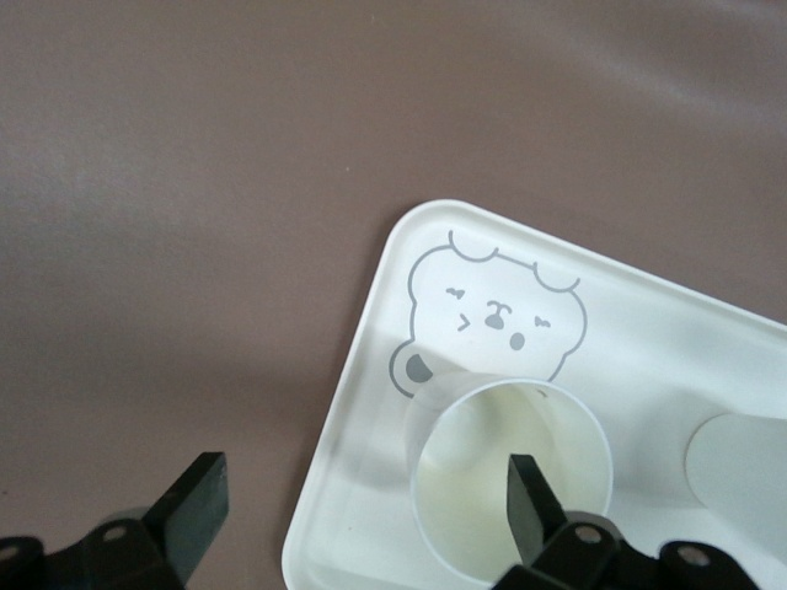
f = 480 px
Operator: Shift the hand to face the tray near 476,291: how much over and up or down?
Robot: 5.2 cm right; 5.9 cm up
Operator: The cup near 469,418, relative to the gripper: left side or right side?
Robot: right
Operator: How much more must the gripper move forward for its fingers to be level with the tray?
Robot: roughly 9.3 cm
Operator: Estimate the camera's range to the cup near 469,418.
Robot: roughly 24.9 cm
